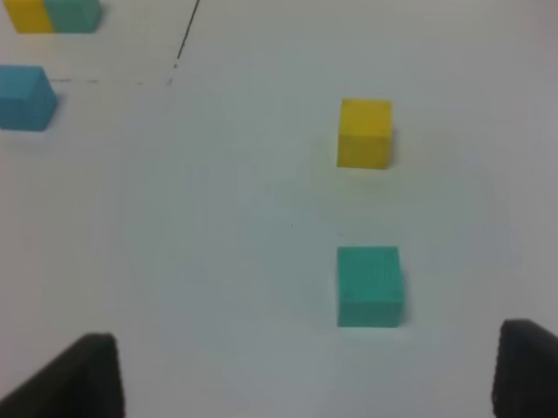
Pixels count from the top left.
**Need depth of the blue cube at column 19, row 97 from the camera. I need it in m.**
0.481

**Need depth of the teal-green cube at column 368, row 285 from the camera. I need it in m.**
0.360

**Need depth of the yellow cube at column 365, row 133 from the camera. I need it in m.**
0.438

